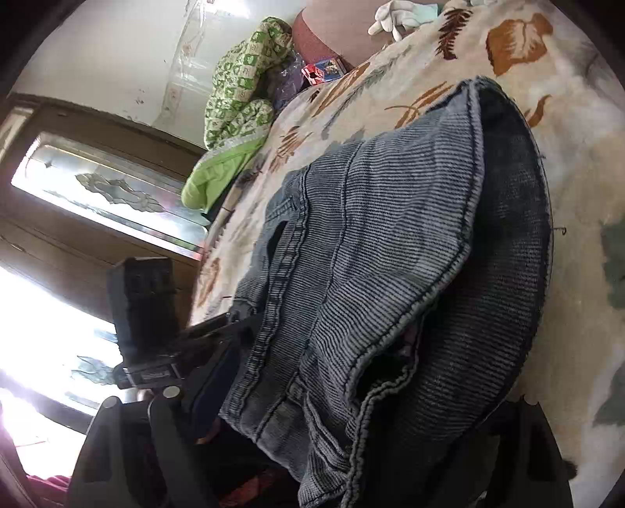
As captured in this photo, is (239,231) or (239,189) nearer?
(239,231)

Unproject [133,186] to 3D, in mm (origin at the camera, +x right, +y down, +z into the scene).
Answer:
(-907, -443, 871)

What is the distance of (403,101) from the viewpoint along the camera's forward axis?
20.4 cm

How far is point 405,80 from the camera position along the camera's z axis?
0.210 m

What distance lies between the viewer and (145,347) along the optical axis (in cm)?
14.9

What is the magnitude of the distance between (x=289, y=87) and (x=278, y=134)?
0.549ft

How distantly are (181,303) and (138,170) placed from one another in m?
0.726

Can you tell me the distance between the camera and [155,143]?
920 millimetres

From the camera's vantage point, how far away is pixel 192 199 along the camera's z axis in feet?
2.268

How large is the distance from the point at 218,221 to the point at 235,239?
0.624 feet

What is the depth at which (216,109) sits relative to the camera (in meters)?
0.550

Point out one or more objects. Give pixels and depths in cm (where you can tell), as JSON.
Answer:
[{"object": "small colourful box", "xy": [324, 70], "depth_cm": 42.1}, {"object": "wooden glass-door cabinet", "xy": [97, 187]}, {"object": "pants", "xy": [371, 242]}, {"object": "green patterned quilt", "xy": [238, 90], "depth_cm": 49.6}]

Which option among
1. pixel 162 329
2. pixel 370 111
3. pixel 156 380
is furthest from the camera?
pixel 370 111

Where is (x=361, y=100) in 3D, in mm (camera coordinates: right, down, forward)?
(66, -256, 278)

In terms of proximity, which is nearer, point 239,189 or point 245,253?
point 245,253

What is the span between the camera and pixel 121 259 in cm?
81.3

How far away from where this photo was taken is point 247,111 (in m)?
0.541

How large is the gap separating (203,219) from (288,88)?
2.651ft
